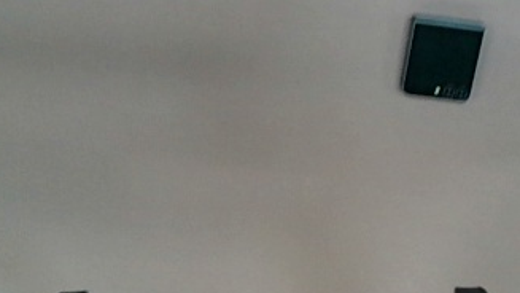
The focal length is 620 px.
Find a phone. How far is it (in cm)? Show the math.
Location: (441, 56)
Edges: (435, 97), (448, 19)
Size in pixels = sqrt((448 - 435)^2 + (97 - 19)^2) = 79 px
True size ≈ 8.4 cm
Depth = focal length * true size / size in pixels = 620 * 8.4 / 79 = 65.9 cm
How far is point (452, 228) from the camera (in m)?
0.703
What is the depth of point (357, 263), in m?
0.720
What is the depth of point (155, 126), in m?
0.670
